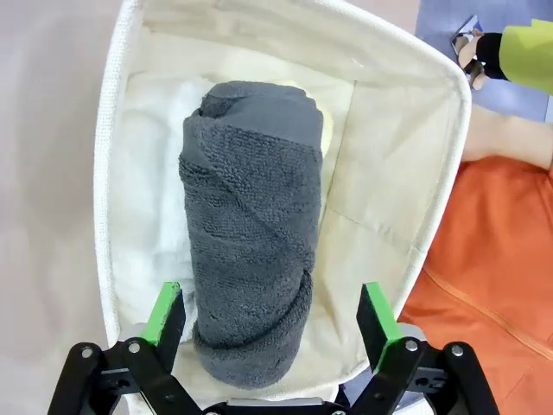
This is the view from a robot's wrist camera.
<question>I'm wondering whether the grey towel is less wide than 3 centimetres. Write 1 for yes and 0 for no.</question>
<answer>0</answer>
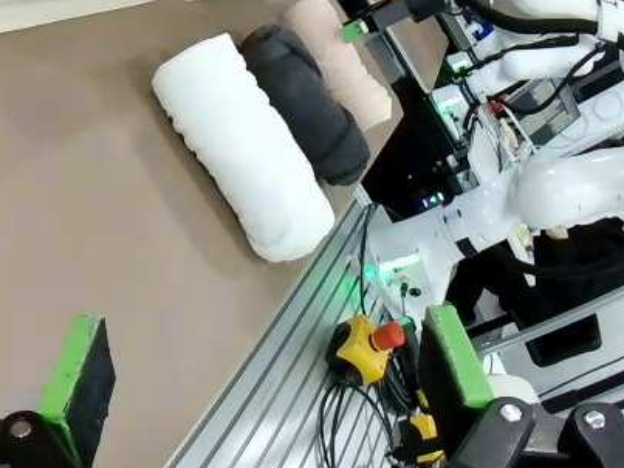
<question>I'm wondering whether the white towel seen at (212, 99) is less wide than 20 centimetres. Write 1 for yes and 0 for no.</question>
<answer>1</answer>
